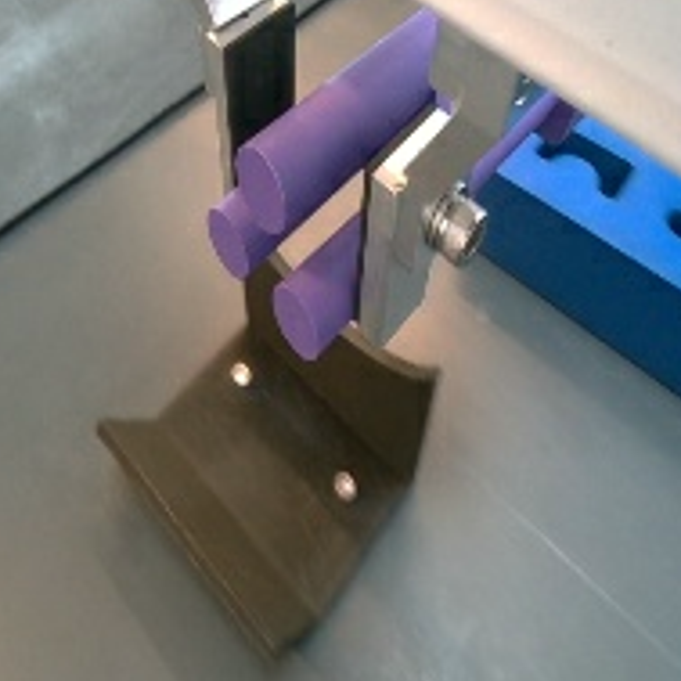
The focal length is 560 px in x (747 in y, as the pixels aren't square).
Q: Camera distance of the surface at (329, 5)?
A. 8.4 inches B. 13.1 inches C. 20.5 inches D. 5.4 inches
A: C
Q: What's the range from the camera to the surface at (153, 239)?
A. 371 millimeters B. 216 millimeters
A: A
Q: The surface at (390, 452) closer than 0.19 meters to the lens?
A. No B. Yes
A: A
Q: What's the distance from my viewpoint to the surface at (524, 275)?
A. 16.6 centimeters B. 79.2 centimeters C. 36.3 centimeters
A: C
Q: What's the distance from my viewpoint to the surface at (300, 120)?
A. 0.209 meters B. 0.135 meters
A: B
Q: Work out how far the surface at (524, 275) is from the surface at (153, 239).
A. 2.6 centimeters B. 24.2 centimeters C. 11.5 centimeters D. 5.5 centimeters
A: B
